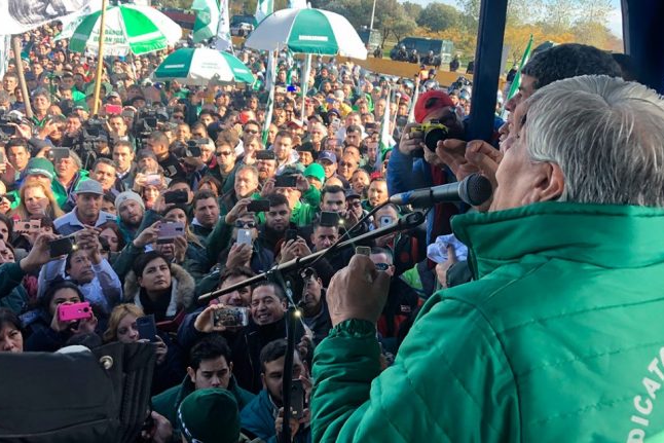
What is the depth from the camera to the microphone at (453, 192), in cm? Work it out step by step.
Edges: (389, 196), (492, 193)
Actual span across the view ≈ 22.1 cm
Apparent span = √((492 - 389)² + (196 - 193)²) = 103 px
Focal length ≈ 720 px
Distance = focal length × actual span / apparent span = 720 × 22.1 / 103 = 154.5 cm
